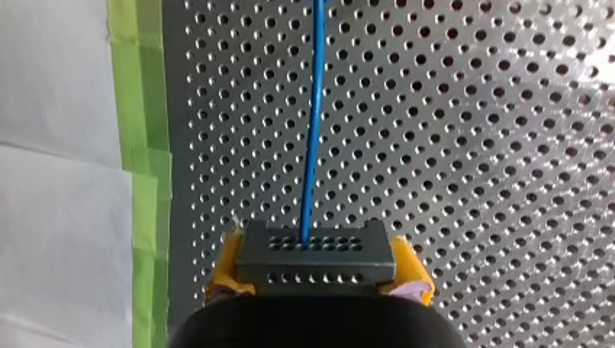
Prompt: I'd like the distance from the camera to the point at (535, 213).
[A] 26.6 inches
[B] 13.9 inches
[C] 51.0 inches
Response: [B]

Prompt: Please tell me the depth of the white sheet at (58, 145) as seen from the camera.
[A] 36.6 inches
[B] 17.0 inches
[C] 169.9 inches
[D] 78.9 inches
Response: [B]

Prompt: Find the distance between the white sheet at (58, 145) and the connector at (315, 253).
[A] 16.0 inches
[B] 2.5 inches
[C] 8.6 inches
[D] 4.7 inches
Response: [A]

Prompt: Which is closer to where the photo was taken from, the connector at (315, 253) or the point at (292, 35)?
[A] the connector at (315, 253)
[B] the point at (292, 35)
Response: [A]

